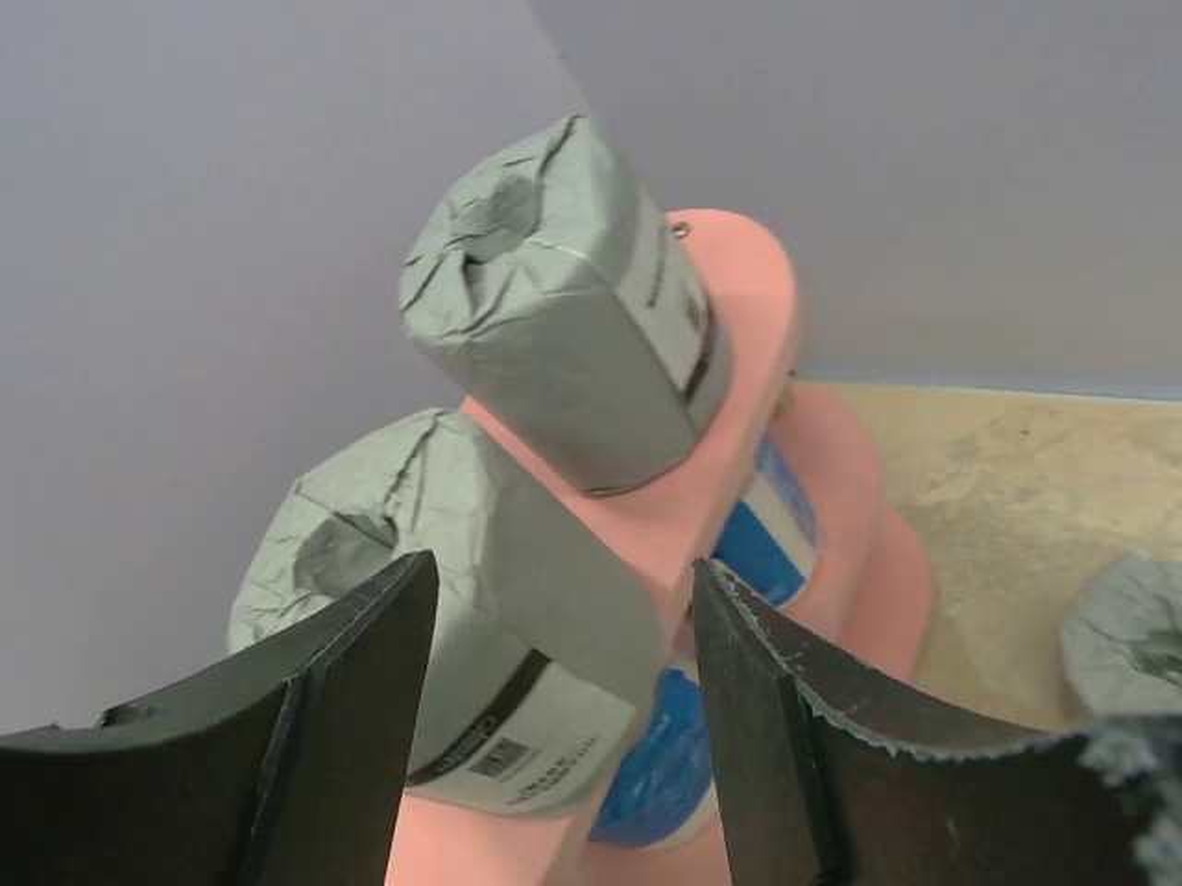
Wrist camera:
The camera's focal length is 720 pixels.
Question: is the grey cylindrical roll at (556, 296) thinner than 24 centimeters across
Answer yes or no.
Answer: Yes.

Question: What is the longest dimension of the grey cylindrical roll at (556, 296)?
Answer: 14.7 centimeters.

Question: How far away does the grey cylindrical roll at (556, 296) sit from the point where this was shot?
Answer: 23.6 centimeters.

